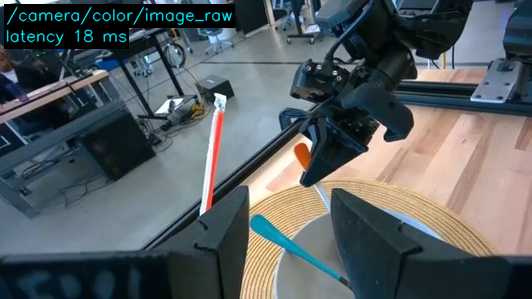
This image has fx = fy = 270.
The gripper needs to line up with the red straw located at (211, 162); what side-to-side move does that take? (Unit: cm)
Left 5.8 cm
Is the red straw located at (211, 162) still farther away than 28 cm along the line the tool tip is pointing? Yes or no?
No
